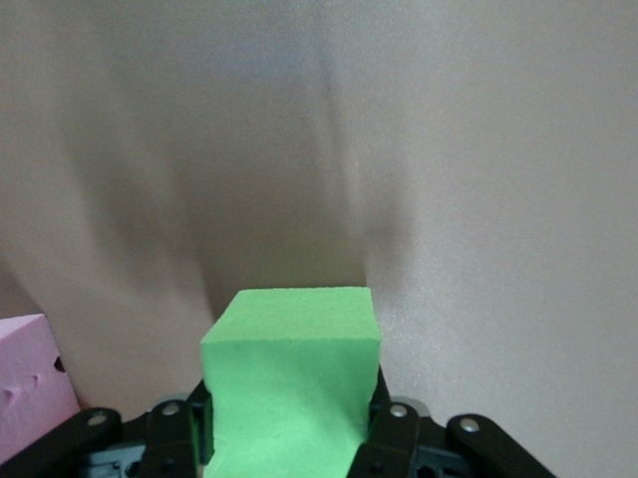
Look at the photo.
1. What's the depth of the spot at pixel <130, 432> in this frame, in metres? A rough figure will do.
0.11 metres
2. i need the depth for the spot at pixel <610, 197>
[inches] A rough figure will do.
7 inches
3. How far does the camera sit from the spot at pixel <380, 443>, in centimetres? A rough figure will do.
9 centimetres
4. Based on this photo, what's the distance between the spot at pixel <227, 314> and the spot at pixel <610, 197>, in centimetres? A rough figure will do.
17 centimetres
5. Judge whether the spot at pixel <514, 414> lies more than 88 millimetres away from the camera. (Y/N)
Y
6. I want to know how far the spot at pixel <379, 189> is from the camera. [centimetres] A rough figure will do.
17 centimetres
